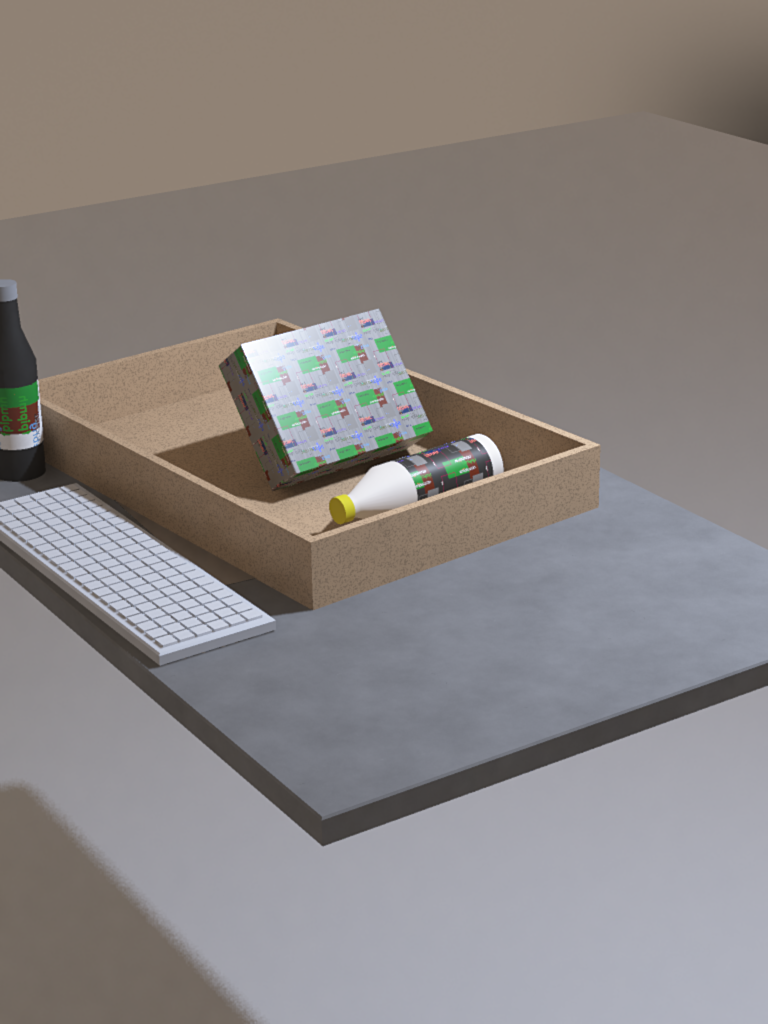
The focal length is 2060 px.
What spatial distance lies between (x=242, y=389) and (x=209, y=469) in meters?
0.123

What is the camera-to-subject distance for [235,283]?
6330 mm

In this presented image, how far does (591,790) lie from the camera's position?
3.562 metres

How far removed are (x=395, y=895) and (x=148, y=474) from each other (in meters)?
1.237

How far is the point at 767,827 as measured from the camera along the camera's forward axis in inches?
135.62

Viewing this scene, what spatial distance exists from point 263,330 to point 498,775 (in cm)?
102.0

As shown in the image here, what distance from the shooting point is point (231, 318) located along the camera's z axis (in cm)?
601.2

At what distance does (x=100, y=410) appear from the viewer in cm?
255.4

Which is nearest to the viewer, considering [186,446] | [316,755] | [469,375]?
[316,755]

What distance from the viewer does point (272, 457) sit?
2330 millimetres

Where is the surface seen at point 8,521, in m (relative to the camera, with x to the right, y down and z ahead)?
(-0.410, 0.010, 2.247)

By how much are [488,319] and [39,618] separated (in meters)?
2.166

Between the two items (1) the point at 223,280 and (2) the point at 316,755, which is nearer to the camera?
(2) the point at 316,755

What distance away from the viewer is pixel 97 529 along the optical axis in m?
2.226

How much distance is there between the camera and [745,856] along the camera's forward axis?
336.5 centimetres

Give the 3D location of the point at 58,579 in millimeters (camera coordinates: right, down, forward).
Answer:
(-336, 70, 2125)

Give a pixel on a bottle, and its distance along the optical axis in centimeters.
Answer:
(418, 478), 223.7 centimeters

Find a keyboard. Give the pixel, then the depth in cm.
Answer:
(127,575), 211.5 cm
